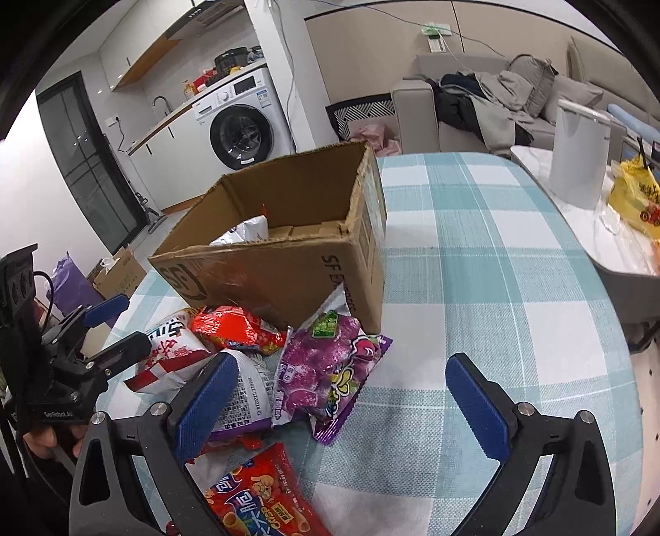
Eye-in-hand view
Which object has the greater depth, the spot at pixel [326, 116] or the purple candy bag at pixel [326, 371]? The spot at pixel [326, 116].
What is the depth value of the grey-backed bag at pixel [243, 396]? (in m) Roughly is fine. 0.14m.
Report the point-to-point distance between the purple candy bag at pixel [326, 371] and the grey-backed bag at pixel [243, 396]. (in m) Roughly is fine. 0.06m.
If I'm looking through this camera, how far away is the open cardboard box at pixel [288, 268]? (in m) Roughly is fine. 0.16m.
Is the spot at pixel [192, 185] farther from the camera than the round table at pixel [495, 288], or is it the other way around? The spot at pixel [192, 185].
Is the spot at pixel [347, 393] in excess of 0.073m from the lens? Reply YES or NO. YES.
